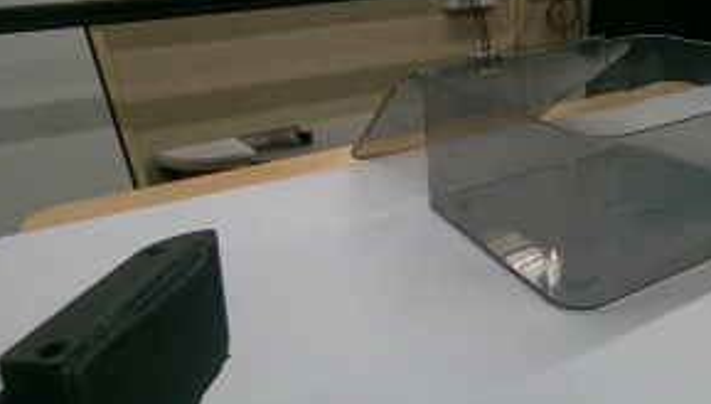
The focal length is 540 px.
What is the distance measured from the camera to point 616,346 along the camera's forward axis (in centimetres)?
24.3

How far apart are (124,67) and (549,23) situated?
4.177 feet

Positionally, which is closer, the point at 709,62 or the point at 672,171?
the point at 672,171

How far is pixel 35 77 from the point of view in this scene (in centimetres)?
124.0

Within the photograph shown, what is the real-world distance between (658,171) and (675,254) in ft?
0.214

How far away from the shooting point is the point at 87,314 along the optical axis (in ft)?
0.217

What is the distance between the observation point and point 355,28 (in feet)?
4.856

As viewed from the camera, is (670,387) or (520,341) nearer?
(670,387)

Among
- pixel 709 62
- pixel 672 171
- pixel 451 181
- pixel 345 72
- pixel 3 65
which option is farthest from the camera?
pixel 345 72

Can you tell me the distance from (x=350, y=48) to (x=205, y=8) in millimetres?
530

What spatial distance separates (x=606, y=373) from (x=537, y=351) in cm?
3.3

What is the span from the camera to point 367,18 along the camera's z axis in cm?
147.7

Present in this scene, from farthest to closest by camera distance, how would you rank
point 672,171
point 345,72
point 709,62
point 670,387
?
point 345,72 → point 709,62 → point 672,171 → point 670,387

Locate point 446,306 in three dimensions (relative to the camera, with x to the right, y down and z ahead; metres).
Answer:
(0.050, 0.057, 0.286)

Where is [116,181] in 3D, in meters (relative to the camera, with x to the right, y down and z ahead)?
(-0.579, -0.050, 1.387)

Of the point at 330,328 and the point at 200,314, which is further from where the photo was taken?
the point at 330,328

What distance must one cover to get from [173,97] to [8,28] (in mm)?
454

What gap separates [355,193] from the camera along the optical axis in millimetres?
423

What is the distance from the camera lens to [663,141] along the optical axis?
23.3 centimetres

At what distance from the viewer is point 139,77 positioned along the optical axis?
134.4 centimetres

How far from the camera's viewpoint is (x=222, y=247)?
36.6 cm

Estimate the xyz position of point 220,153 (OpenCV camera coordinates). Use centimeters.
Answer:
(-46.5, -16.6, 194.0)

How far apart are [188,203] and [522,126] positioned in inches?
10.90
